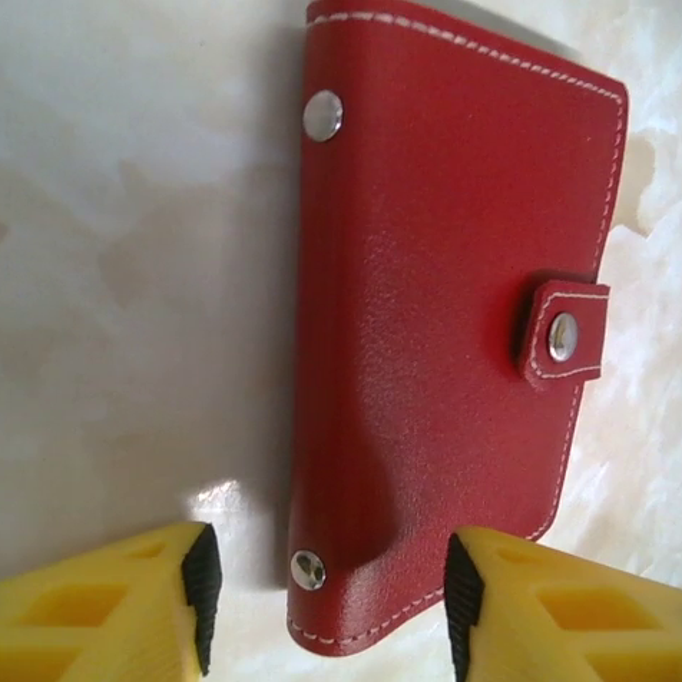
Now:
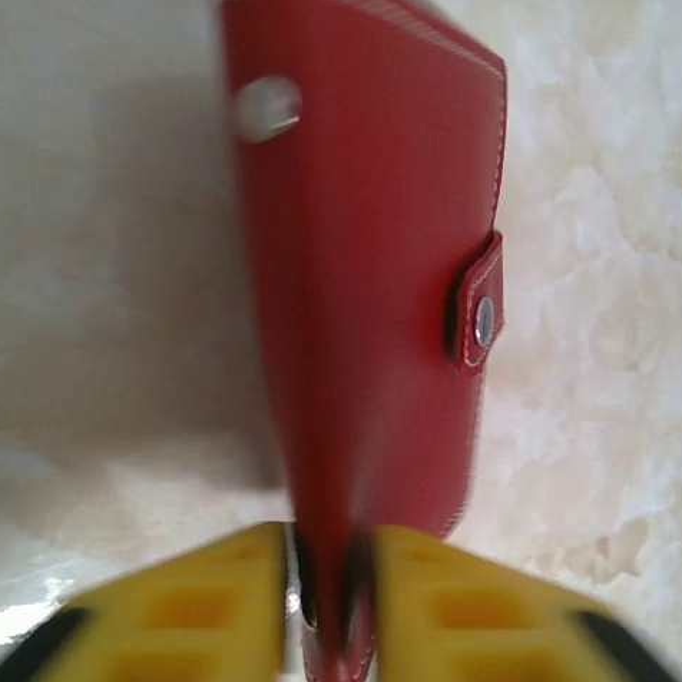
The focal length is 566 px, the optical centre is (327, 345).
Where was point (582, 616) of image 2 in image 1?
on the gripper
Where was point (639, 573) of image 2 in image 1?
[647, 231]
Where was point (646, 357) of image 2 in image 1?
out of view
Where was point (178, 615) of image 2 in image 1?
on the gripper
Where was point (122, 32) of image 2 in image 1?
out of view
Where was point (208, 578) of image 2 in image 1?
on the gripper
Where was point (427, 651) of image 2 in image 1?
on the gripper
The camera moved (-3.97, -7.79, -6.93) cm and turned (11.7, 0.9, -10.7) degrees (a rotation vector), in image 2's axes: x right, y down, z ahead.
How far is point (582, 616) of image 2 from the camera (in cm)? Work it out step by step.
Match in image 1: it moves with the camera, so can't triangulate
Depth by eye: about 6.2 cm
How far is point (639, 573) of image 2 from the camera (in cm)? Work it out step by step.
Match in image 1: (647, 231)
Lens distortion: small
Without the rotation = (647, 231) rotated by (-11.7, -0.9, 10.7) degrees = (637, 407)
Parallax in y = 407 - 573 = -166 px
Pixels from centre = 407 - 345 = 62 px
Depth = (focal length * move down - pixels from centre * move ahead) / parallax = (566 * (-7.79) - 62 * (-6.93)) / (-166) = (-4409.14 - (-429.66)) / (-166) = -3979.48 / (-166) = 24.0 cm
